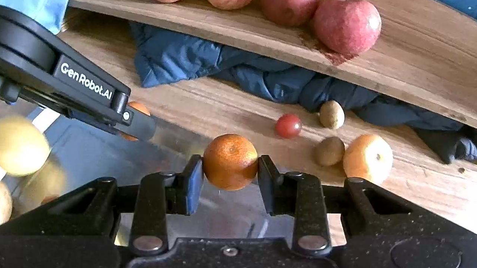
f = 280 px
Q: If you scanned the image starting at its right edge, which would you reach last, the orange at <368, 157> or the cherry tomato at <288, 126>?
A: the cherry tomato
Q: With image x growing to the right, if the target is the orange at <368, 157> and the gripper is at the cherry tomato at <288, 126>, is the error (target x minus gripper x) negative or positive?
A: positive
